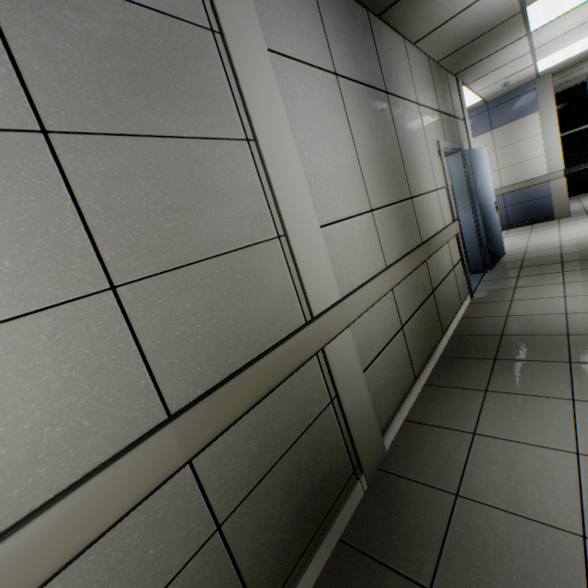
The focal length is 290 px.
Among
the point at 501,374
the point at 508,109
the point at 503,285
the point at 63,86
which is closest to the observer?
the point at 63,86

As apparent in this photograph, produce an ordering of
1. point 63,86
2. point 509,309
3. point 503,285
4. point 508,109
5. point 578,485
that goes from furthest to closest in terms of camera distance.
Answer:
point 508,109
point 503,285
point 509,309
point 578,485
point 63,86

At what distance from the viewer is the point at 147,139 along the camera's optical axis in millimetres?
1081

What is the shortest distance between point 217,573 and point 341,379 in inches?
39.9

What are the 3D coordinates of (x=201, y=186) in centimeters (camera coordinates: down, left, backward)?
(-45, 38, -122)

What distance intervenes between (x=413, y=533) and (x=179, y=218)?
1.88 meters

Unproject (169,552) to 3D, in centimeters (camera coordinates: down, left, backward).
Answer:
(87, 42, -99)

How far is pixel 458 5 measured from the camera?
301cm

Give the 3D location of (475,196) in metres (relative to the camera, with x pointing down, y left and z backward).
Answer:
(-1.61, -2.99, -4.84)

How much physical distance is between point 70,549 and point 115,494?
139 mm

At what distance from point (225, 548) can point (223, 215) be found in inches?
52.7

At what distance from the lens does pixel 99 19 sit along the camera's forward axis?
39.6 inches

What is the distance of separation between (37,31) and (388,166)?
2.41 metres

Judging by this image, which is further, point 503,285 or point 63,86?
point 503,285

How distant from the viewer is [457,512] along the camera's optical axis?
1.53m

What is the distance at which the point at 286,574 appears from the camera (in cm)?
133

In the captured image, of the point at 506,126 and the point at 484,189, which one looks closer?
the point at 484,189

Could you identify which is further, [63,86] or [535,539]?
[535,539]

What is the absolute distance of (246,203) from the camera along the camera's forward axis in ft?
4.57

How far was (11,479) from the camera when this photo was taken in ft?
2.43

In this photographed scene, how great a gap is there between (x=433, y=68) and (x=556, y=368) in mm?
4118

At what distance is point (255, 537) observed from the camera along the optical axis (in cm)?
124

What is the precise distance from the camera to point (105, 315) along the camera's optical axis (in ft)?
3.04
